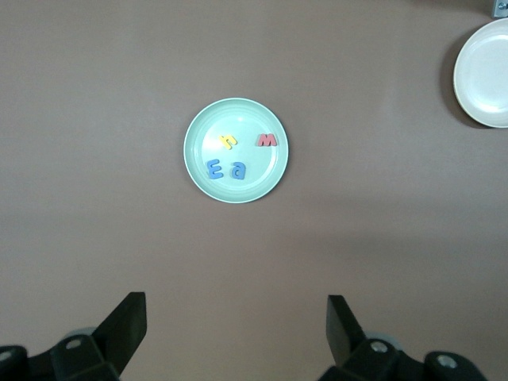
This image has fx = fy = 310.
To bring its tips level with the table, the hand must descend 18.1 in.
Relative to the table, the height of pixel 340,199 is 0.0 in.
